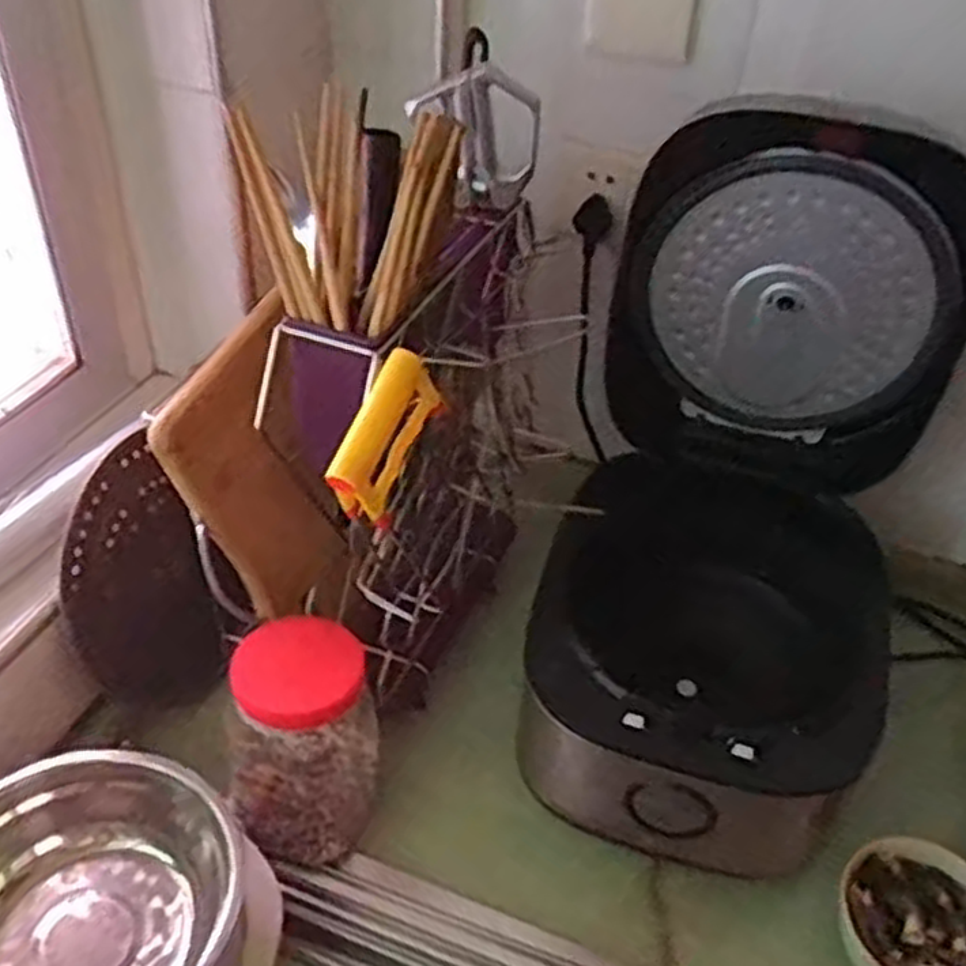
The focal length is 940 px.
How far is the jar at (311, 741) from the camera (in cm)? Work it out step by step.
Edges: (305, 614), (305, 866)
True size ≈ 18.2 cm
Apparent size = 866 − 614 = 252 px
Depth = focal length × true size ÷ apparent size = 940 × 18.2 ÷ 252 = 67.9 cm
